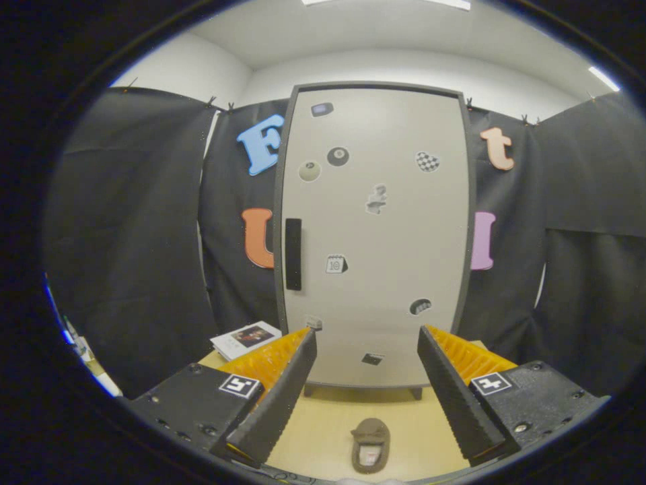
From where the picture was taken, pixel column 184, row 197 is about ninety-four centimetres away.
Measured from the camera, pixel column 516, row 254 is seventy-six centimetres away.
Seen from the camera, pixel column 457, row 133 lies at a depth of thirty-three centimetres.
